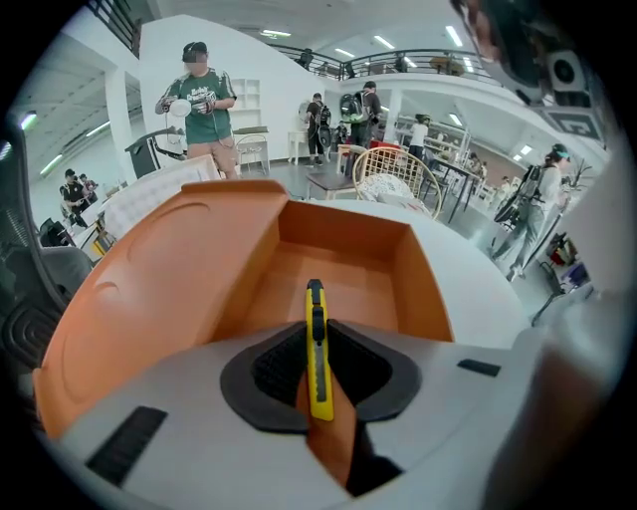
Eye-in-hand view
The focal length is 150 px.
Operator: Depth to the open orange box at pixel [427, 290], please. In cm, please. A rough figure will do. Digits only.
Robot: 10
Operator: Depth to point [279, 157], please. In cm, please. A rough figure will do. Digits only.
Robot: 301
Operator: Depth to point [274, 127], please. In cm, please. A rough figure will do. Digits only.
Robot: 254
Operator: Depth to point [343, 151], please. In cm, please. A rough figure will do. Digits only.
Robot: 119
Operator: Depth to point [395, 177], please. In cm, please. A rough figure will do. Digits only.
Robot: 85
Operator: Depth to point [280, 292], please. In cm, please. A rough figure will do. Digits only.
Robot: 14
